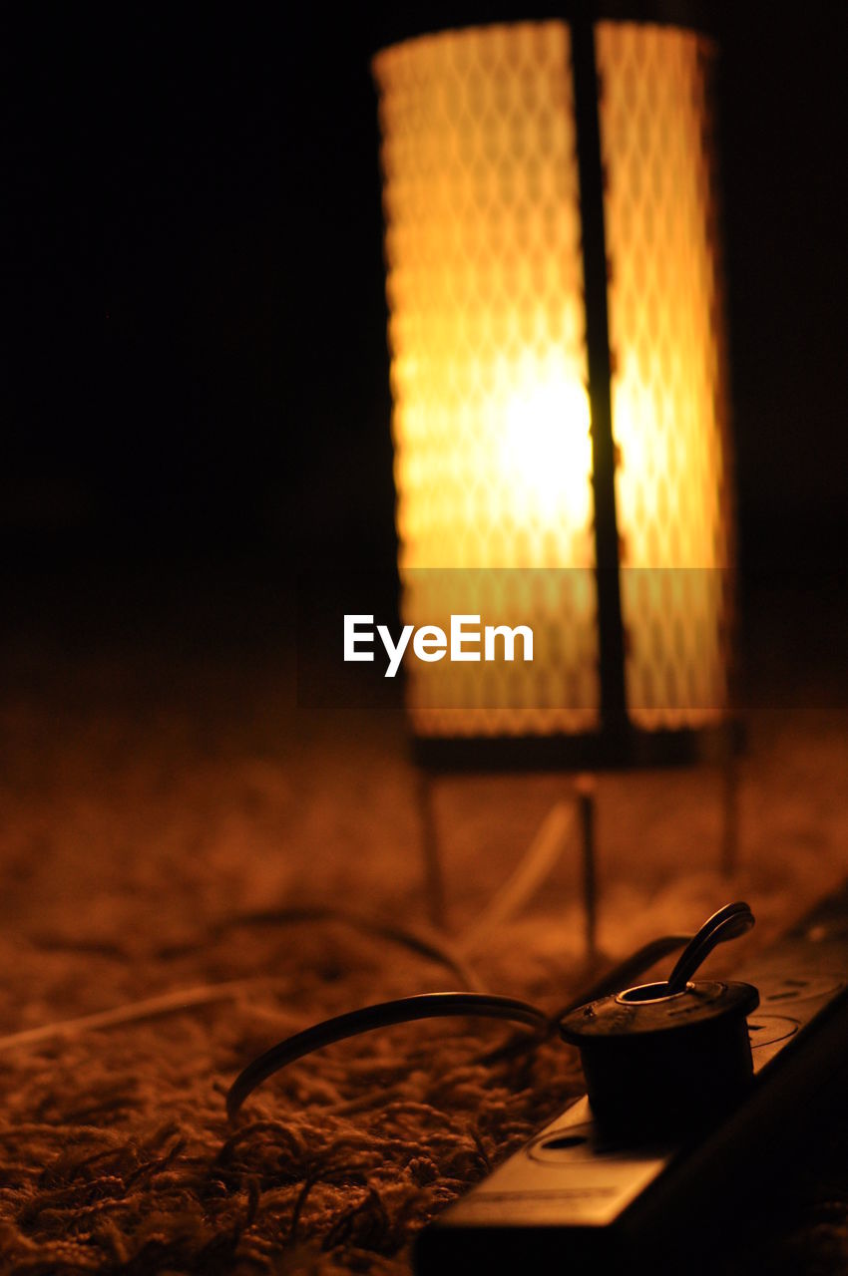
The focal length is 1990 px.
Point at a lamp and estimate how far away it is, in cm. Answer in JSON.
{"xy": [559, 382], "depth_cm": 75.5}
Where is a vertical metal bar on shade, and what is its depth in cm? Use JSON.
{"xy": [597, 378], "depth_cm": 74.6}
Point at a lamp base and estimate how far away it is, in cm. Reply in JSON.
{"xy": [579, 750], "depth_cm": 74.8}
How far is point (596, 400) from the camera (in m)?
0.75
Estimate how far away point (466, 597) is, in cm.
77.8
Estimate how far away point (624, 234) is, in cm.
75.2
